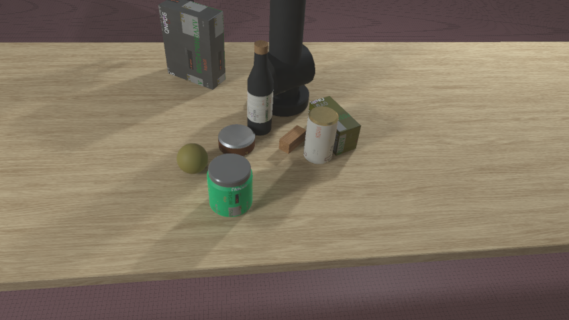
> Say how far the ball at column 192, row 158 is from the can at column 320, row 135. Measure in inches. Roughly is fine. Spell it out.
eleven inches
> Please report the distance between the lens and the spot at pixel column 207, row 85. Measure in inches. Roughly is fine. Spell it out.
forty-seven inches
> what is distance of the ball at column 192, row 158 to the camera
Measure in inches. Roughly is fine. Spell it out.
thirty-six inches
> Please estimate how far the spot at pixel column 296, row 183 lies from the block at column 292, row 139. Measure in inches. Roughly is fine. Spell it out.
five inches
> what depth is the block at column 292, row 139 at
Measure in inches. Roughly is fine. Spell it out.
forty inches
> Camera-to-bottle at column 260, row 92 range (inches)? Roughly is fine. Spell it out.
thirty-nine inches
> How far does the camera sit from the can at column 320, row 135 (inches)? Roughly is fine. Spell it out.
thirty-seven inches
